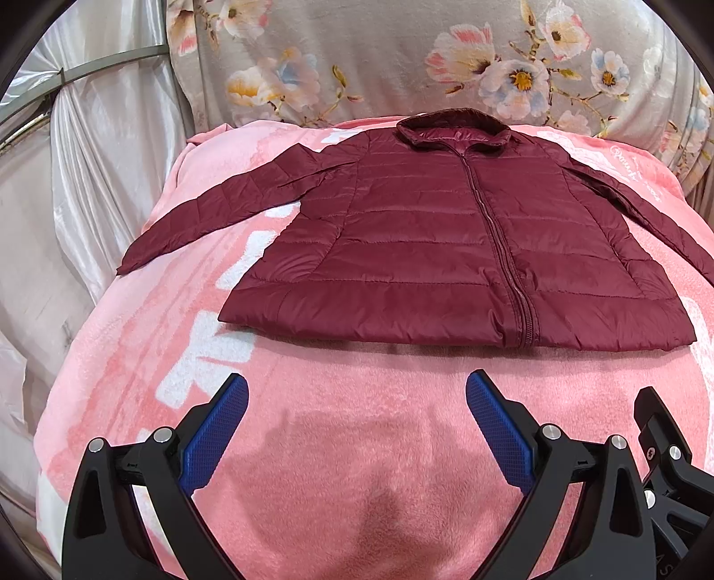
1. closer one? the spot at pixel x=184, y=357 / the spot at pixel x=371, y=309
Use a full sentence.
Of the spot at pixel x=184, y=357 and the spot at pixel x=371, y=309, the shallower in depth is the spot at pixel x=371, y=309.
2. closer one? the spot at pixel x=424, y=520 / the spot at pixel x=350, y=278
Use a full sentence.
Of the spot at pixel x=424, y=520 and the spot at pixel x=350, y=278, the shallower in depth is the spot at pixel x=424, y=520.
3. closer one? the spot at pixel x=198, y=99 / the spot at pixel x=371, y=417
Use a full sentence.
Of the spot at pixel x=198, y=99 and the spot at pixel x=371, y=417, the shallower in depth is the spot at pixel x=371, y=417.
